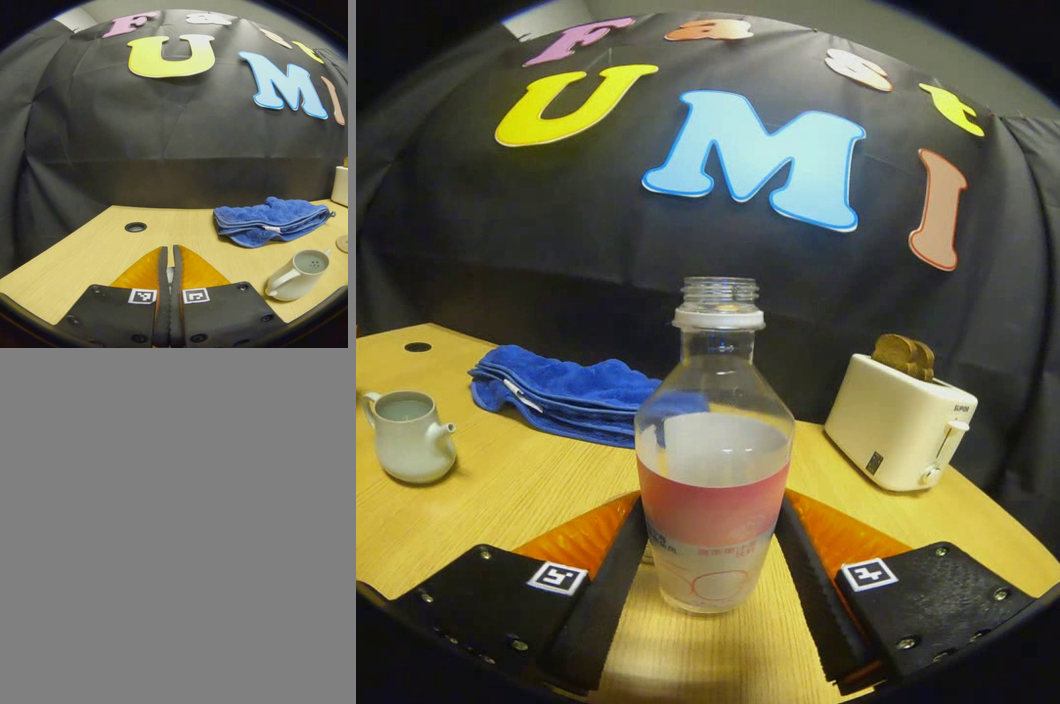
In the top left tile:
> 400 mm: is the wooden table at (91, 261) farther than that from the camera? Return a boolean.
false
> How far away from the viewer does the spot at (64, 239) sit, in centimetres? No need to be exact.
25 cm
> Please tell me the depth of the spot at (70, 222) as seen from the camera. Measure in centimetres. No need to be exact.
49 cm
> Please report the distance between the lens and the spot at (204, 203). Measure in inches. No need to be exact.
19 in
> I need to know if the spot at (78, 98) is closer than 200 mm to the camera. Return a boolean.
false
